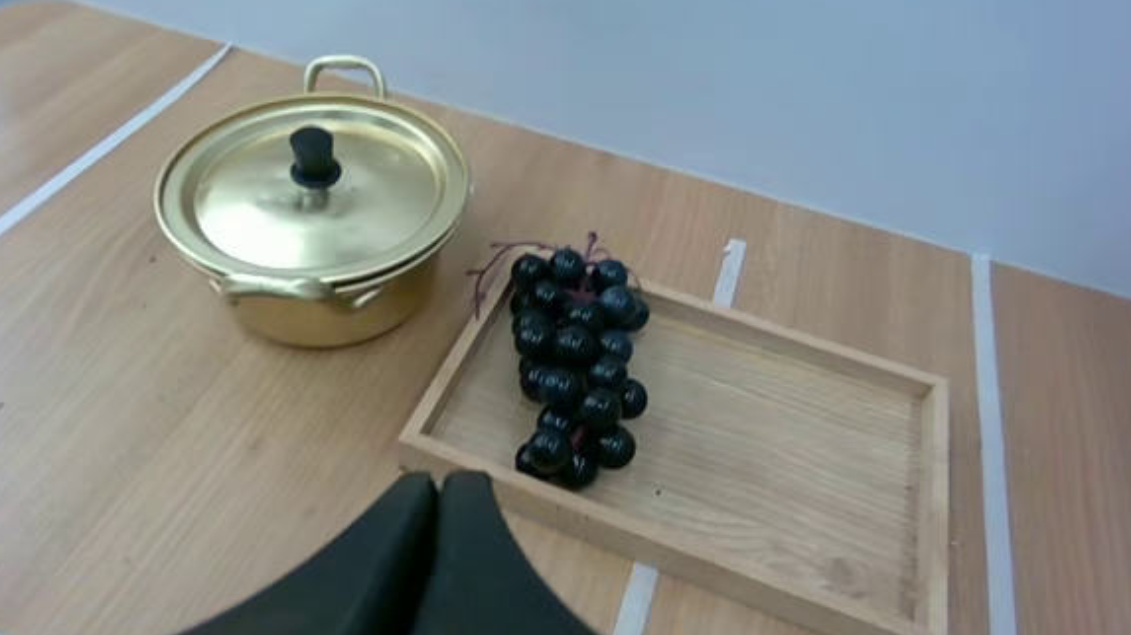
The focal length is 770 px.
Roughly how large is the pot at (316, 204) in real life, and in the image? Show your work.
True span ~ 16.5 cm
Opposite edges: (241, 111), (416, 309)
Span in pixels = sqrt((416 - 241)**2 + (309 - 111)**2) = 264 px
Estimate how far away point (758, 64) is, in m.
0.500
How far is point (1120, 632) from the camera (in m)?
0.358
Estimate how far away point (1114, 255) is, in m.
0.503
